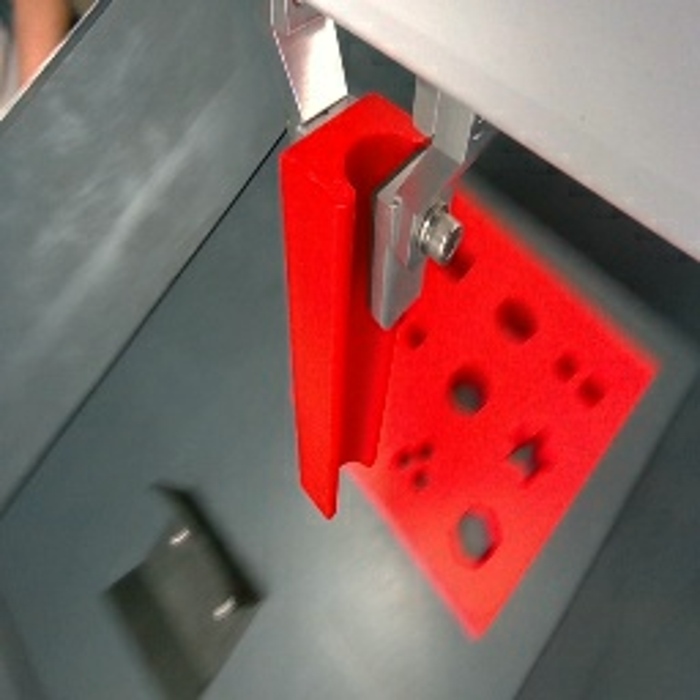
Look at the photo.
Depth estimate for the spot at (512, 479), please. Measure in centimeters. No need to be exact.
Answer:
36
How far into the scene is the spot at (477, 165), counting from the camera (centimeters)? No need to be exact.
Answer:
50
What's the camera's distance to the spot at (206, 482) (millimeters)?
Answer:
468
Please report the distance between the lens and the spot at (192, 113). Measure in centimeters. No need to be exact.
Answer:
51
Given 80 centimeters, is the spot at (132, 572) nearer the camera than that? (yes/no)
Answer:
Yes
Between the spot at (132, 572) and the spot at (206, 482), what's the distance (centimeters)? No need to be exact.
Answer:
10
